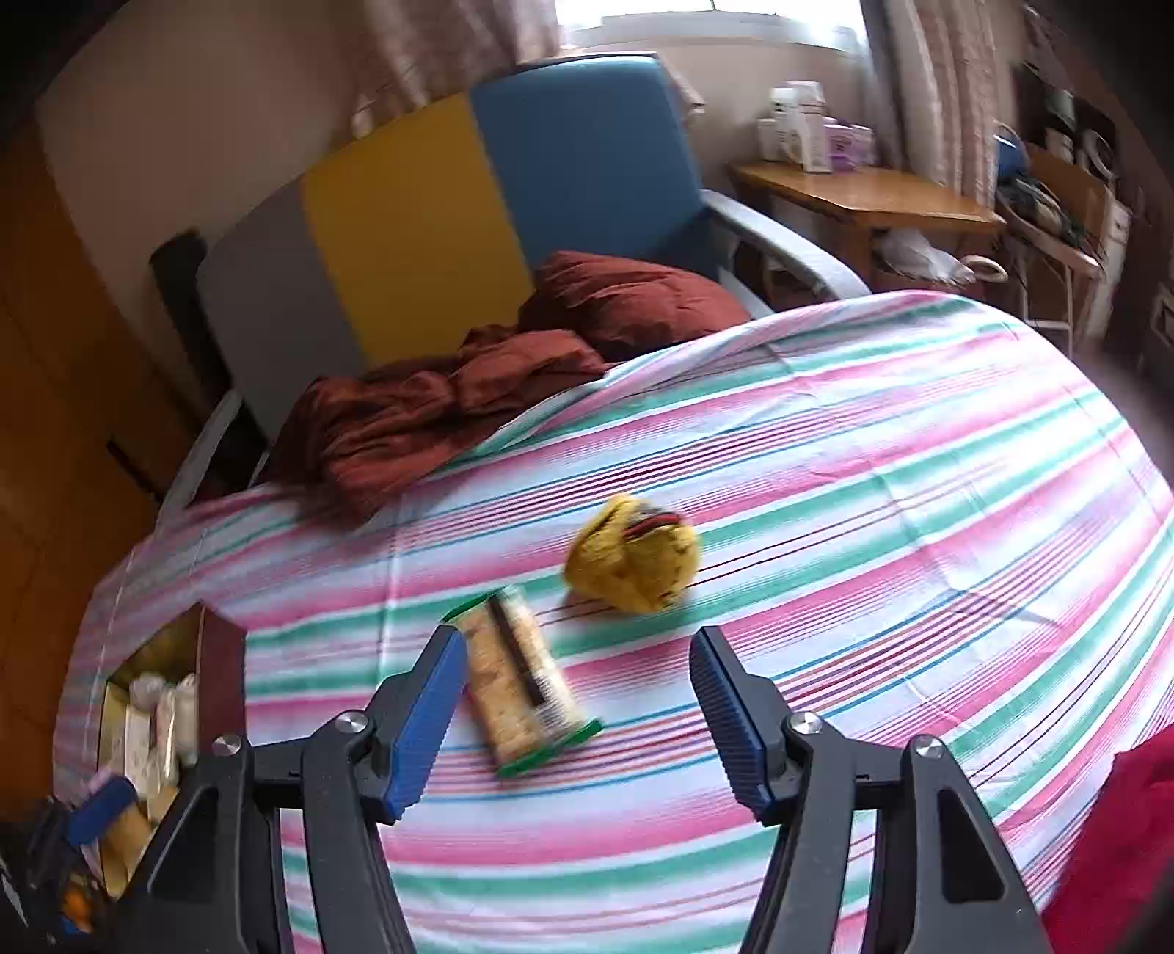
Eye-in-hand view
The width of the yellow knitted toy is 2.7 inches.
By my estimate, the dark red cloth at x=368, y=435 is 14.0 inches from the camera.
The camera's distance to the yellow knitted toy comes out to 9.1 inches.
